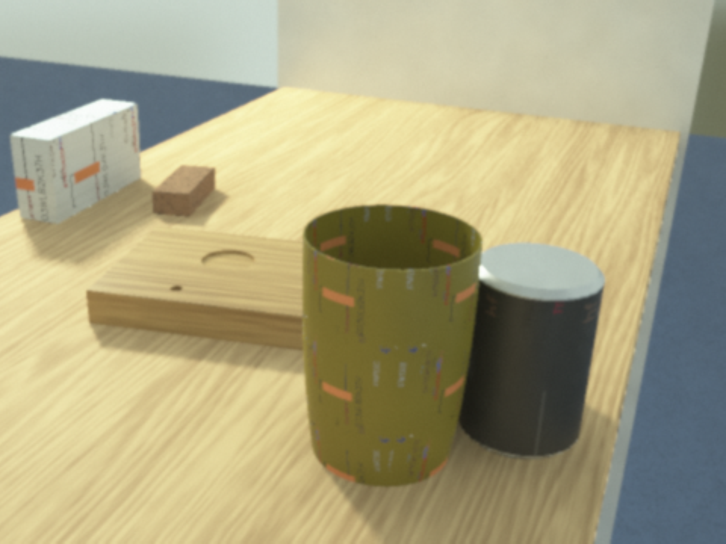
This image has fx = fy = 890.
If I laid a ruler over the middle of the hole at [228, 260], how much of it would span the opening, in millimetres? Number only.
43
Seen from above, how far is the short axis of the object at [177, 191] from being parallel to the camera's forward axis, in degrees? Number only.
82
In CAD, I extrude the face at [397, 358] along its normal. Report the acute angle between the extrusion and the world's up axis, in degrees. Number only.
89
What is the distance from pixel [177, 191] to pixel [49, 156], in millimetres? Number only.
125
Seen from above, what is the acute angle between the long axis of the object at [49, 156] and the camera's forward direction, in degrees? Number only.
16
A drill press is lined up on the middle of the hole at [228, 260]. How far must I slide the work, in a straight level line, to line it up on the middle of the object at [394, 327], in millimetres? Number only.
236
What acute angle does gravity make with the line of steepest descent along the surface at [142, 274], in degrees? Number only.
90
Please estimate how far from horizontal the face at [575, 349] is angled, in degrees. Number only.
90
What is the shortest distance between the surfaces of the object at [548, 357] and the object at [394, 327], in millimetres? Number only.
3
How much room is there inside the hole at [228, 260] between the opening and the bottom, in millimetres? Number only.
3
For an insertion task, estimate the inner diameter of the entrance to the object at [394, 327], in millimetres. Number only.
94
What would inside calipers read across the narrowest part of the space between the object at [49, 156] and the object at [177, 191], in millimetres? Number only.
54
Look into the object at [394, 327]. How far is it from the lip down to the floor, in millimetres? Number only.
132
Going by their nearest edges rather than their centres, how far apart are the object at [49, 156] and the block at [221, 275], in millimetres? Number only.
128
